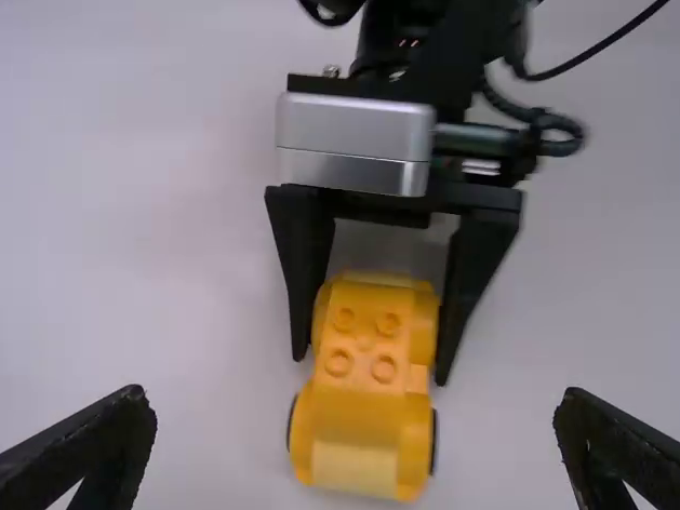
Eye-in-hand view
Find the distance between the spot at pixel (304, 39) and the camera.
~33.8 centimetres
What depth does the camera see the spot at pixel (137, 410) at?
~8.9 centimetres
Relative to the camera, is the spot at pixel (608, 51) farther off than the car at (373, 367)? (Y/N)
Y
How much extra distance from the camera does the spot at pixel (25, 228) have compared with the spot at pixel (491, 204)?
~10.7 centimetres
